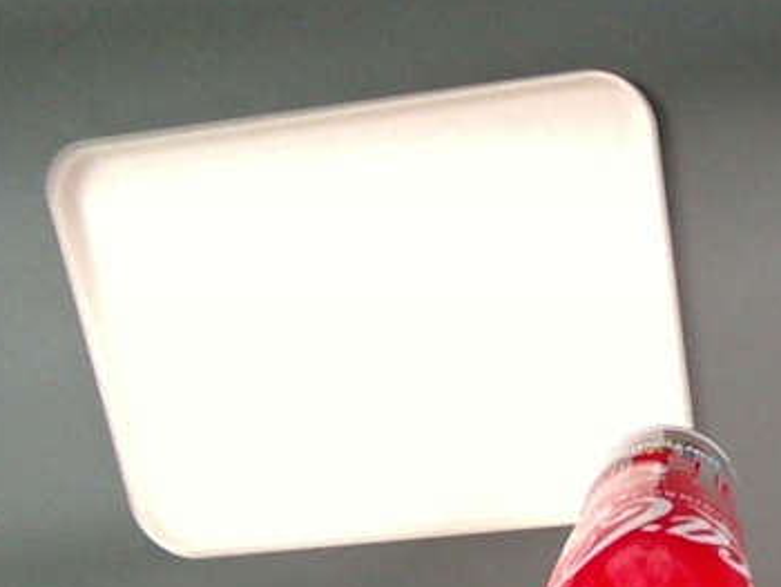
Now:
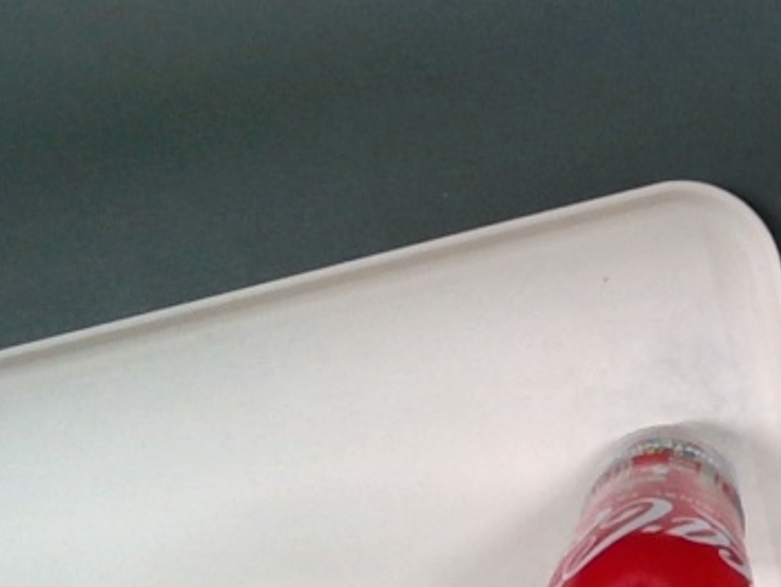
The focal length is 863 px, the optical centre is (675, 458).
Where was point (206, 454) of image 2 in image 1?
[304, 212]
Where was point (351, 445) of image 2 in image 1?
[392, 215]
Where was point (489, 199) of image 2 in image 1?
[489, 72]
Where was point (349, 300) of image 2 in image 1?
[399, 125]
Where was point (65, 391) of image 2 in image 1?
[223, 163]
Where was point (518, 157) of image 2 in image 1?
[508, 48]
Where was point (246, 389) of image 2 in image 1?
[332, 174]
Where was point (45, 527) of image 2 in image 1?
[202, 248]
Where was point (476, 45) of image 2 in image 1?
out of view
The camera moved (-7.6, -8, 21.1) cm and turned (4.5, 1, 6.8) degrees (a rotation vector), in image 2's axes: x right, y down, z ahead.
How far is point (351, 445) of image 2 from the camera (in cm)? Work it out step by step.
Same point in image 1: (392, 215)
Lens distortion: small
With the camera's turn undone = (392, 215) rotated by (-4.5, -1, -6.8) degrees = (358, 321)
Disparity in y = 321 - 445 = -124 px
Pixels from centre = 321 - 458 = -137 px
Depth = (focal length * move down - pixels from centre * move ahead) / disparity = (863 * (-8) - (-137) * 21.1) / (-124) = (-6904 - (-2890.7)) / (-124) = -4013.3 / (-124) = 32.4 cm
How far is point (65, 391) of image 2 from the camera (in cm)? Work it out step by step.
Same point in image 1: (223, 163)
Lens distortion: too large to triangulate
Estimated depth ≈ 31.5 cm
